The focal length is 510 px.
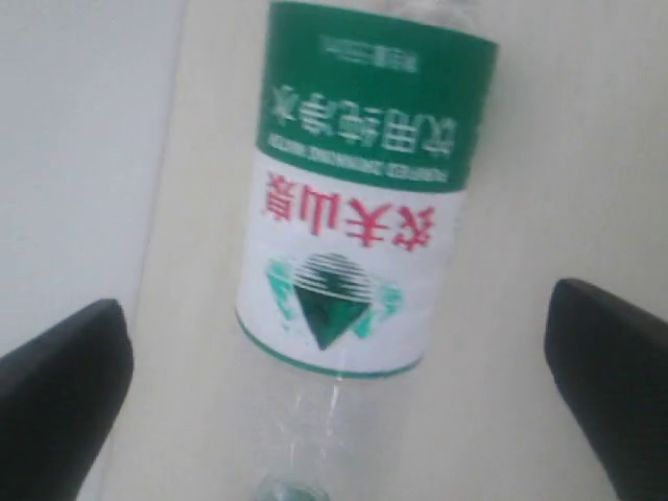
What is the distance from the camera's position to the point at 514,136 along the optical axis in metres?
0.170

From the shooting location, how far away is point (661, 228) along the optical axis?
0.483 ft

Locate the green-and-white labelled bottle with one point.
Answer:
(355, 208)

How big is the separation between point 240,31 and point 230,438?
206 mm

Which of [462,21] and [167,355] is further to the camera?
[167,355]

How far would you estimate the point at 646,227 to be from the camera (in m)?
0.149

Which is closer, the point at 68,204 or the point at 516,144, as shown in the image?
the point at 516,144

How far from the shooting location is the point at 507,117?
171 mm

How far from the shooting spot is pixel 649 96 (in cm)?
14.6

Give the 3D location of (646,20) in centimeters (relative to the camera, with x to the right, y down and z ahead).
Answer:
(8.7, -5.8, 14.4)

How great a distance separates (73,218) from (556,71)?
0.767 feet

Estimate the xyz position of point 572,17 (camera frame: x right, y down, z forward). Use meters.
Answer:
(0.072, -0.063, 0.156)

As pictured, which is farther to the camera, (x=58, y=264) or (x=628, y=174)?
(x=58, y=264)

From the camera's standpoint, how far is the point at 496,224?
176mm

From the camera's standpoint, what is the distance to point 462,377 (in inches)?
7.45

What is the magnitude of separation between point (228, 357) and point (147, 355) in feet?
0.242

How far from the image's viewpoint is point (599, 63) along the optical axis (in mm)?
153

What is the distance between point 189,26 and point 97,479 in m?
0.308
